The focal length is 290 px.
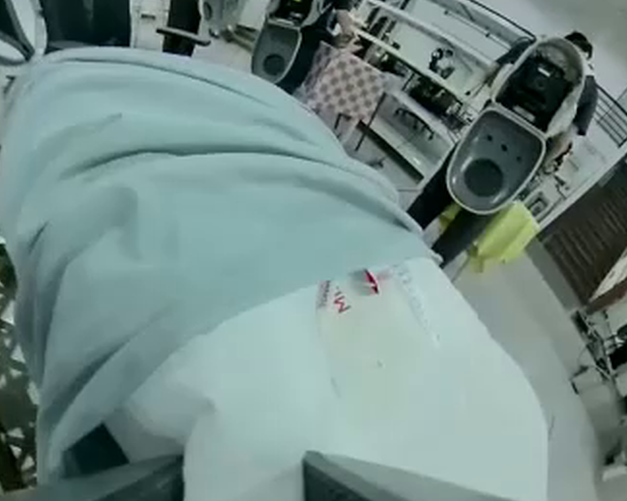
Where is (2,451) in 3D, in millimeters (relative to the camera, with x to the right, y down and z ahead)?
(-221, 137, 102)

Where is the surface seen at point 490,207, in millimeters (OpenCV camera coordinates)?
(759, -201, 1229)

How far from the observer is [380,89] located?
2.436m

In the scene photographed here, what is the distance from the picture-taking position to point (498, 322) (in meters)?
2.232

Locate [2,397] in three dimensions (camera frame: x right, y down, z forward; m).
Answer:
(-0.236, 0.103, 0.125)

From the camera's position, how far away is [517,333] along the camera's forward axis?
7.625 ft

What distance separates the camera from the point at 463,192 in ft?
4.228

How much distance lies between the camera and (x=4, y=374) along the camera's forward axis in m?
0.137

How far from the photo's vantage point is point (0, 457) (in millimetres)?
98

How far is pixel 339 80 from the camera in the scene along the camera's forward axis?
2188mm

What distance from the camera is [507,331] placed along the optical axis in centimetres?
223.4

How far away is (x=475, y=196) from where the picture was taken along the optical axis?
1.266m
